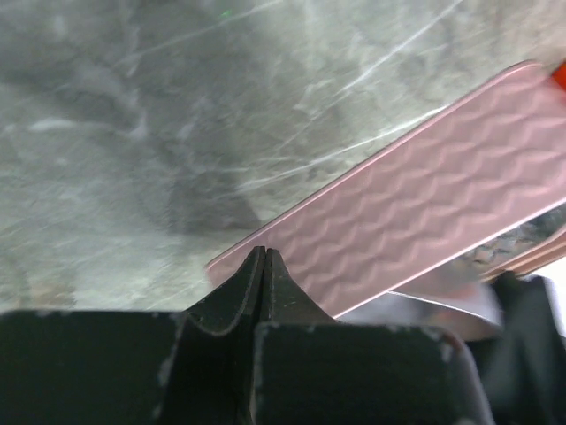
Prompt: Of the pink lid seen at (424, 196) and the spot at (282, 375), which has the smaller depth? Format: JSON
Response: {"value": "spot at (282, 375)"}

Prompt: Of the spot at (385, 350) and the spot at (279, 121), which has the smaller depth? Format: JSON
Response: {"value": "spot at (385, 350)"}

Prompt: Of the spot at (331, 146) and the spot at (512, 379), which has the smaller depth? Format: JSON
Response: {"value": "spot at (331, 146)"}

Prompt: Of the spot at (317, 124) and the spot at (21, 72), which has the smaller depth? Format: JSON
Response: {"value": "spot at (21, 72)"}

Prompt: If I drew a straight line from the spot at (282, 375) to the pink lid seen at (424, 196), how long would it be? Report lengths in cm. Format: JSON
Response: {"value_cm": 11.6}

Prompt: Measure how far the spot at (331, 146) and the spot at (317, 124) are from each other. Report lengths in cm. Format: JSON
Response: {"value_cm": 1.6}

